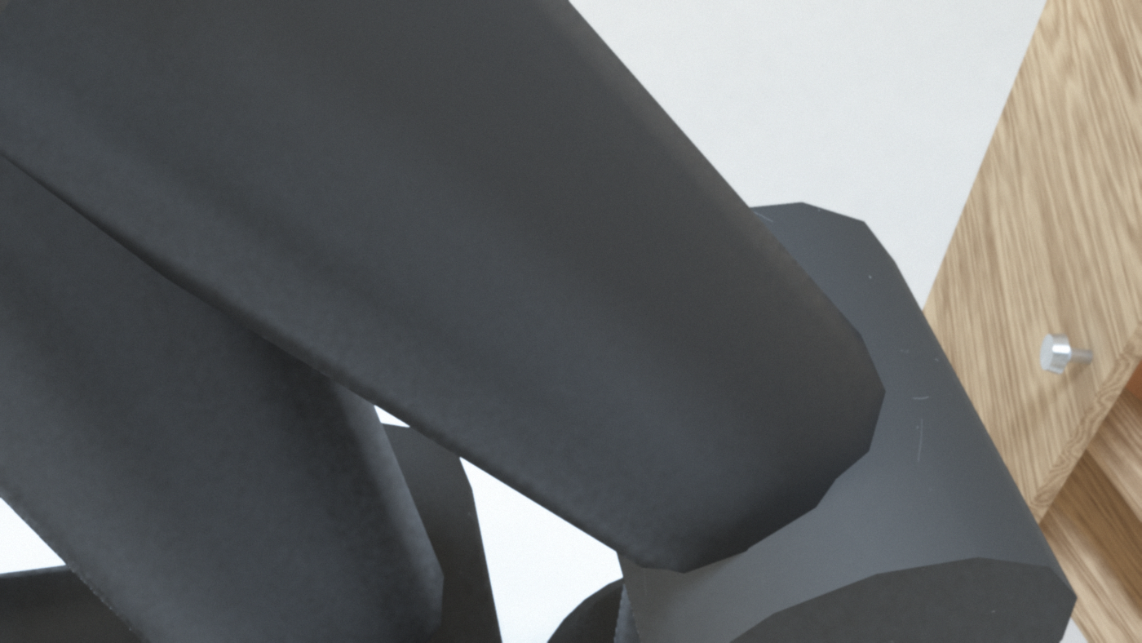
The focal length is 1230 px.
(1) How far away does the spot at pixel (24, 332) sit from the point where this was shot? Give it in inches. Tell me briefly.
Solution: Looks like 4.8 inches.
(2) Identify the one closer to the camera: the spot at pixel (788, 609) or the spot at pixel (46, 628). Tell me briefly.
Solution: Closer: the spot at pixel (788, 609)
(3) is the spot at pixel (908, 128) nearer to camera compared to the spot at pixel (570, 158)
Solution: No
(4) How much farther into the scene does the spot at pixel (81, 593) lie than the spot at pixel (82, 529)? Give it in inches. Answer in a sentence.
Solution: The spot at pixel (81, 593) sits 3.0 inches further back.
